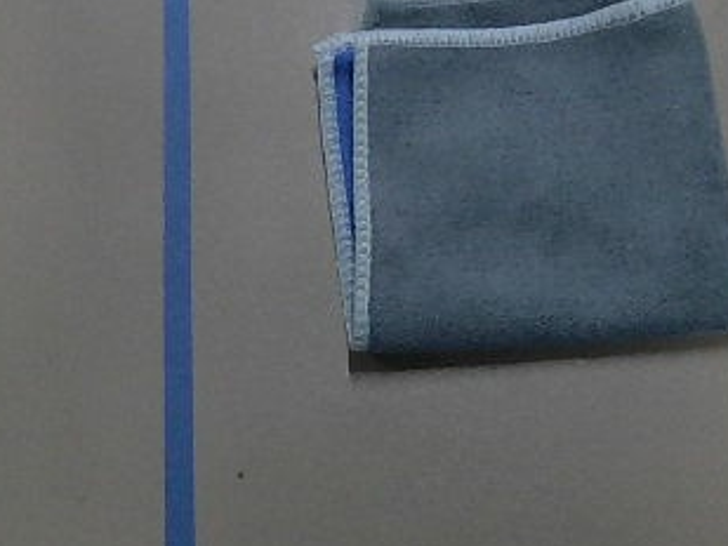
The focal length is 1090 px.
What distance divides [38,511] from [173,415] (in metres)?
0.055

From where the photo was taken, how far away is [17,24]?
16.34 inches

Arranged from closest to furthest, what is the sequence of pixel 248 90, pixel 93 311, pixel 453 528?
pixel 453 528 < pixel 93 311 < pixel 248 90

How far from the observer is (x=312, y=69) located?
0.403m

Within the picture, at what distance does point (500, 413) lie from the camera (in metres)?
0.358

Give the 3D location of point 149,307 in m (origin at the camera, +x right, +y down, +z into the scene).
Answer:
(-0.075, 0.012, 0.374)

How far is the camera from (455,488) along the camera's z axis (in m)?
0.350

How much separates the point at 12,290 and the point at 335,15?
0.156 meters

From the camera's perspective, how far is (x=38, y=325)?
37.3 cm

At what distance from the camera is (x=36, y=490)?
0.353 metres

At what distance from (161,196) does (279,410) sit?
9.0 cm

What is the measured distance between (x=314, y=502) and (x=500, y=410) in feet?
0.220

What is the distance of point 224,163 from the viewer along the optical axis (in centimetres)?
39.1

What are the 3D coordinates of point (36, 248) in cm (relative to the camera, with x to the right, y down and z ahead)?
(-11.8, -0.9, 38.3)

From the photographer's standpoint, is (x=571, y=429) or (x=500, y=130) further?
(x=500, y=130)

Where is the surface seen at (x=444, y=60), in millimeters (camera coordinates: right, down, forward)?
(27, -74, 387)

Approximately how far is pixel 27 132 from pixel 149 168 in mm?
50

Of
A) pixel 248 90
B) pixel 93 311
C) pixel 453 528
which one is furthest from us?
pixel 248 90

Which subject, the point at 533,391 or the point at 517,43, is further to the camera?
the point at 517,43

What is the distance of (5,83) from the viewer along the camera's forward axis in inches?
16.01

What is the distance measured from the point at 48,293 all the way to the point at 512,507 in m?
0.174

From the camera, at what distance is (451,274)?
36.0 cm

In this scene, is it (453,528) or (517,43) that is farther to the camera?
(517,43)
